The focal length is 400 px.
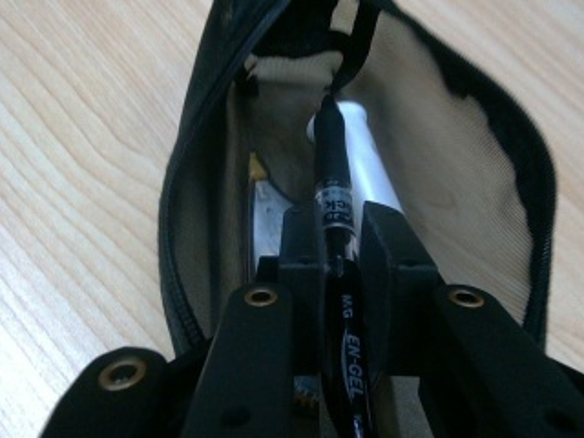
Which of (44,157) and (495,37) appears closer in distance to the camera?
(44,157)

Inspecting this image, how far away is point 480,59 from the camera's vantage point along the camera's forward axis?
226 mm

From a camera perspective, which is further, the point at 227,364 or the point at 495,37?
the point at 495,37

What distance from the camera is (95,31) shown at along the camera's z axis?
0.189 m

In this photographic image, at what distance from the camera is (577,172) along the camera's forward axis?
20.5 cm

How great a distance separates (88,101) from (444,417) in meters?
0.179

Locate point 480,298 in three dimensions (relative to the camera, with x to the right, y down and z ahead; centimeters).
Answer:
(3.4, 1.4, 7.1)

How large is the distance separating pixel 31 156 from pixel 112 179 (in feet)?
0.108

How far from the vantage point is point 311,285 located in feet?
0.255

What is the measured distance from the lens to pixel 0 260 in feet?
0.474

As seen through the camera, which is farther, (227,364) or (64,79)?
(64,79)

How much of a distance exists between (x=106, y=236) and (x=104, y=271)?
0.045ft

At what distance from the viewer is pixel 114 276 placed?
14.8 cm

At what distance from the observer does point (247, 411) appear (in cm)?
5.0

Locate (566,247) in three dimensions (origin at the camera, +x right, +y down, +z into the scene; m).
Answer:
(0.132, 0.014, 0.186)

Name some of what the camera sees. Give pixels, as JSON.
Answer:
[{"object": "black gel pen", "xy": [333, 165]}]

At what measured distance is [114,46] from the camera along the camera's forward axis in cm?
18.8

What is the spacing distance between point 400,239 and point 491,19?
0.741 ft
